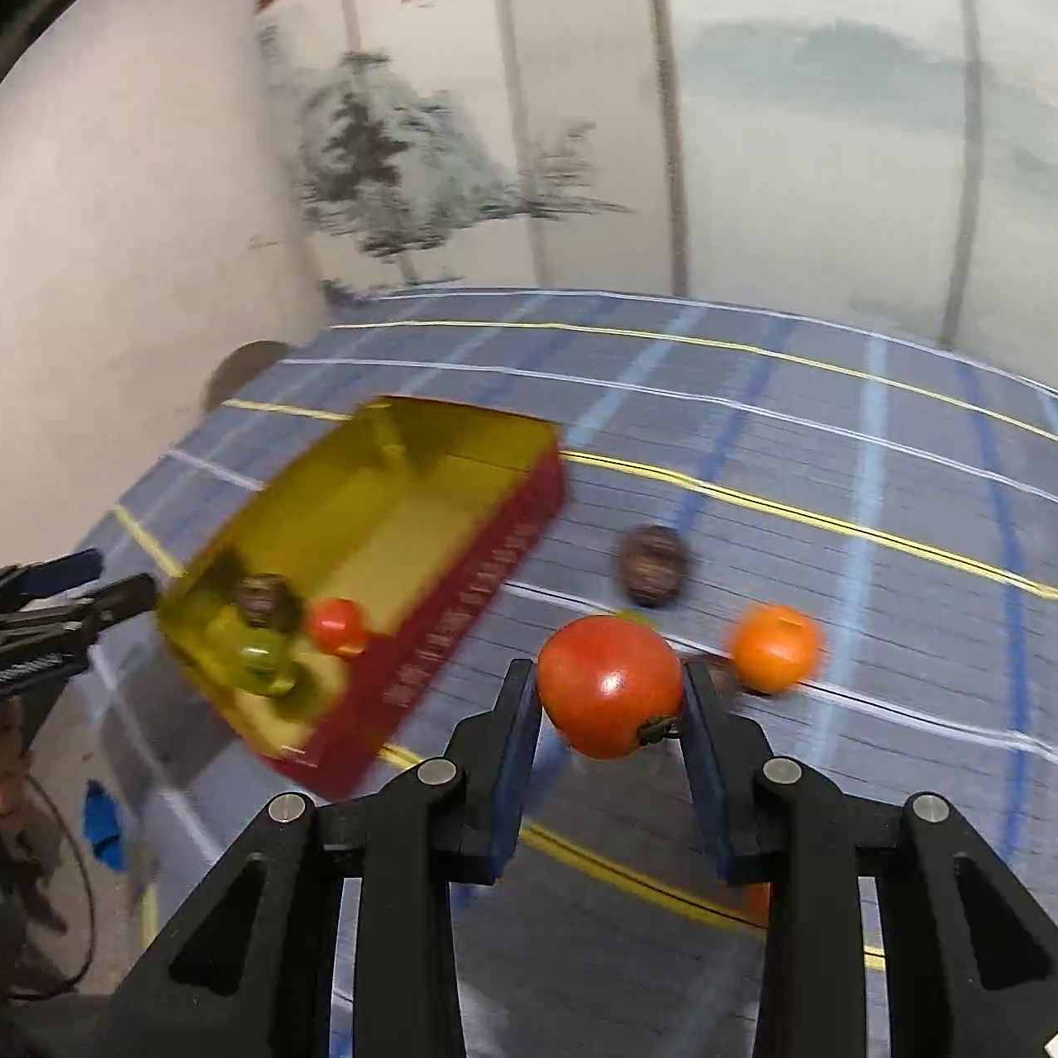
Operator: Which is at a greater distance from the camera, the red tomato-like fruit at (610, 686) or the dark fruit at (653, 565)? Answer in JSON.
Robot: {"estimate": "dark fruit"}
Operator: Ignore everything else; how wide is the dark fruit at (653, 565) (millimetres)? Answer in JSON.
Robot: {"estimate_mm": 35}
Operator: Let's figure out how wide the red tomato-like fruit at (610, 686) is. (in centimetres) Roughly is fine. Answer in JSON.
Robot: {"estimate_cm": 3}
